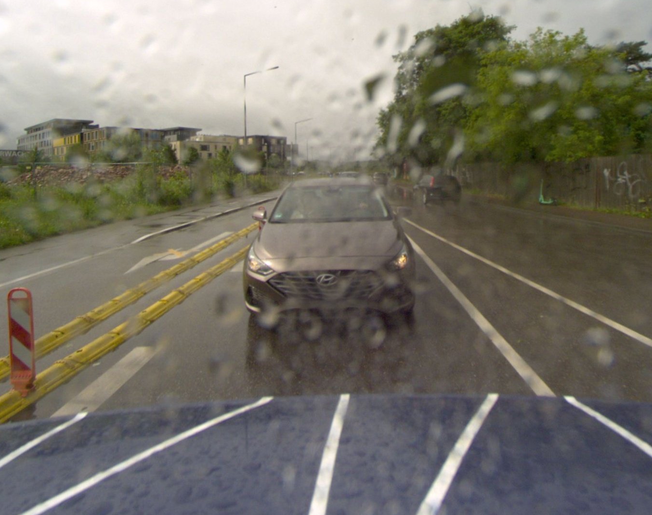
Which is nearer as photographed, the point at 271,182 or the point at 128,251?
the point at 128,251

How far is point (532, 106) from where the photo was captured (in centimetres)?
1839

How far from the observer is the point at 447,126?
27343mm

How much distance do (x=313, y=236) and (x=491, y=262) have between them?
171 inches

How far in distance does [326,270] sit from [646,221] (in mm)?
13457

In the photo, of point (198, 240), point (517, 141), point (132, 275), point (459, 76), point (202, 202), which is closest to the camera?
point (132, 275)

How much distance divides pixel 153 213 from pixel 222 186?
33.6 ft

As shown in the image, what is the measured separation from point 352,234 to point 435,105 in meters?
25.9

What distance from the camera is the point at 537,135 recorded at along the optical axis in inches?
836

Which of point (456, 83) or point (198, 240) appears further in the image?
point (456, 83)

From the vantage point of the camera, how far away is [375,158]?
71843 millimetres

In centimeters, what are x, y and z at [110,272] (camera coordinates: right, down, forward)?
(-379, 21, 815)

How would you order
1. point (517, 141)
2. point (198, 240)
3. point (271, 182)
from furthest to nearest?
1. point (271, 182)
2. point (517, 141)
3. point (198, 240)

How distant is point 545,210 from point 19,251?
57.6ft

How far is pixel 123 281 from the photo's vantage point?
24.1ft

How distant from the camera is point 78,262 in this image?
903 cm

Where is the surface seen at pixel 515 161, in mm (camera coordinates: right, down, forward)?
(9769, -4914, 21599)

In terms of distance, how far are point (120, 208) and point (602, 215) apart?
18.4 m

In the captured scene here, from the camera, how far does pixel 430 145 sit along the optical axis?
3005 cm

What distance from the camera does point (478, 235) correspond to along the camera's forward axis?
1130 cm

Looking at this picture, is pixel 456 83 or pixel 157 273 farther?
pixel 456 83

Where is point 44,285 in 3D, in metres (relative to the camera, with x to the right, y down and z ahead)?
(-4.42, 0.37, 7.34)

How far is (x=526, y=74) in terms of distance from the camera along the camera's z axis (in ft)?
60.8
